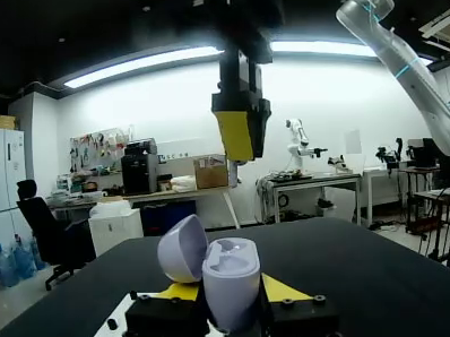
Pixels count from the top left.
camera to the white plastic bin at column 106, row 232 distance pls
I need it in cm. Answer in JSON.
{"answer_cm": 198.6}
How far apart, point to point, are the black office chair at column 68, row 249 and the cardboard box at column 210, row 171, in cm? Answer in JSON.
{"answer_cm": 165.6}
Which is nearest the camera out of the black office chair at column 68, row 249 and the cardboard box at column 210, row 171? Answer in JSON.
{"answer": "black office chair"}
